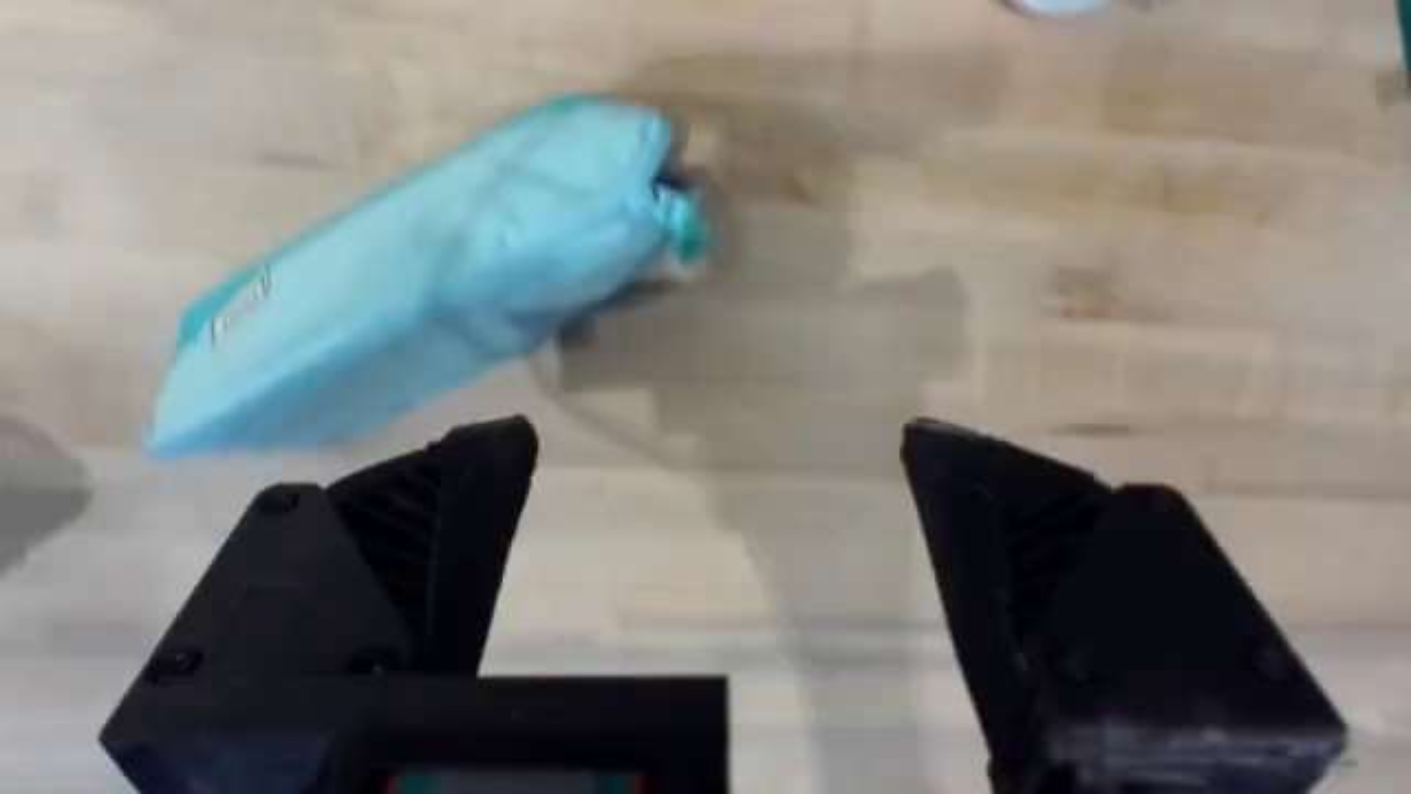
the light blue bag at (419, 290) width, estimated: 8.3 centimetres.
